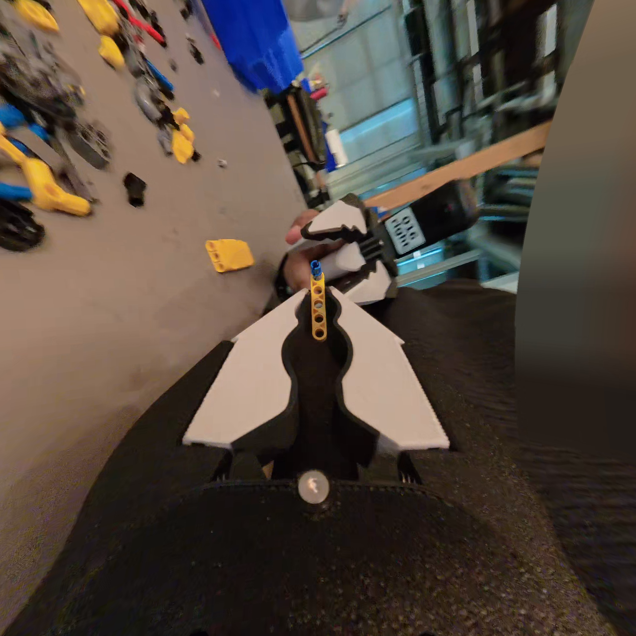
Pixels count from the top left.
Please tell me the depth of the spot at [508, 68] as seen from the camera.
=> 10.3 feet.
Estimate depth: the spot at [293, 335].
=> 0.3 feet.
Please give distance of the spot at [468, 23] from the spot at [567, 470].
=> 16.7 feet.
